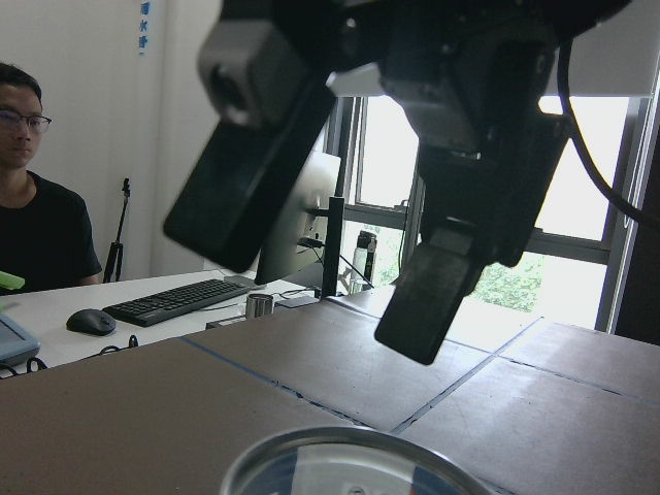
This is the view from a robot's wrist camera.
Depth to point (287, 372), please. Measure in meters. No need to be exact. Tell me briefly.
I'd estimate 0.70 meters.
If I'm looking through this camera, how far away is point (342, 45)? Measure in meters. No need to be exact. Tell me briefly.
0.11 meters from the camera.
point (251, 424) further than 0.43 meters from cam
Yes
